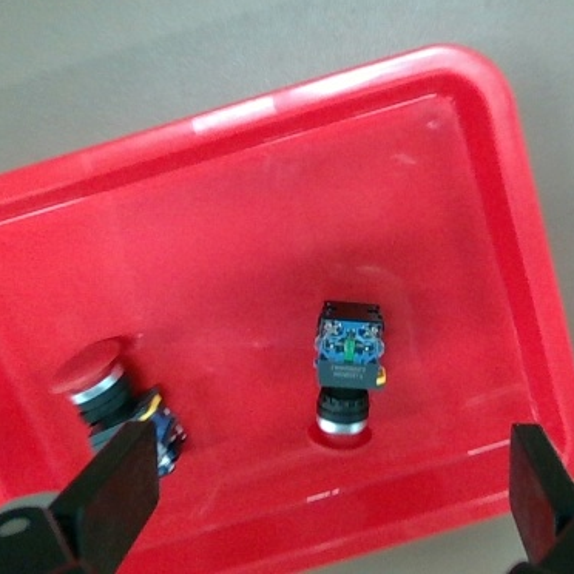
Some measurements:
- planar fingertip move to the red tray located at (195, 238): left 88 mm and up 32 mm
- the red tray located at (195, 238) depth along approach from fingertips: 168 mm
